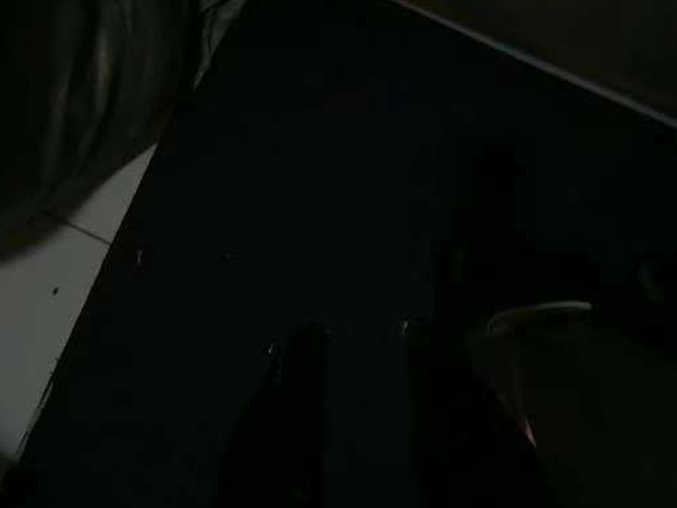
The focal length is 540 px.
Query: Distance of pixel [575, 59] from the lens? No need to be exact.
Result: ~555 mm
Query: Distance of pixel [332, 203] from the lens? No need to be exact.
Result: ~633 mm
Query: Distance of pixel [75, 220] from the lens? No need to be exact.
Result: ~656 mm
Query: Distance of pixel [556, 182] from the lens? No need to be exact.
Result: ~617 mm
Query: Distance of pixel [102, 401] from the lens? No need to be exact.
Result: ~652 mm
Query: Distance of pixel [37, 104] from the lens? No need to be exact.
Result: ~470 mm
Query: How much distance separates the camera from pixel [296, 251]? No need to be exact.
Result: ~637 mm
